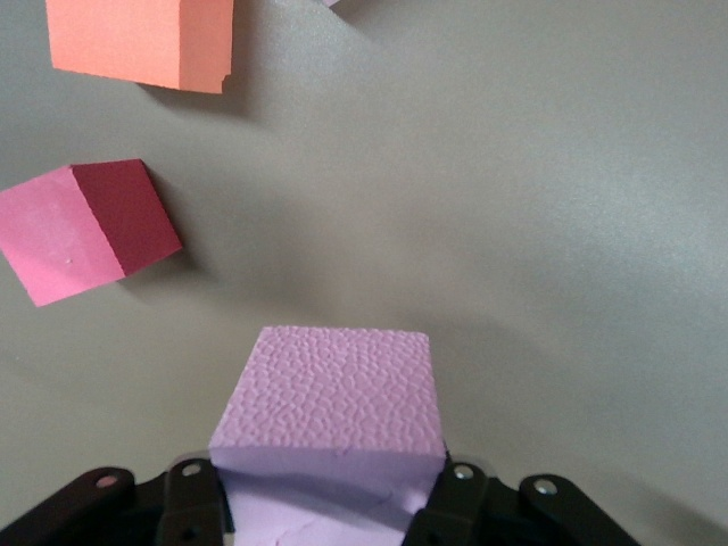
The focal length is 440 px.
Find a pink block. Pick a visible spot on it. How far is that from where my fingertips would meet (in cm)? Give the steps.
Where the fingertips would meet: pixel (339, 444), depth ~ 16.4 cm
Pink block: pixel (82, 226), depth ~ 21.8 cm
Ahead = object depth - fingertip depth = 21.8 - 16.4 = 5.4 cm
Right of the fingertips ~ -13.2 cm
Down from the fingertips ~ -8.8 cm
Straight-line distance = sqrt(ahead**2 + right**2 + down**2) = sqrt(5.4**2 + (-13.2)**2 + (-8.8)**2) = 16.8 cm
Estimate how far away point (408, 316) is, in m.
0.282
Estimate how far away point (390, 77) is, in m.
0.237
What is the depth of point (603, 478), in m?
0.309
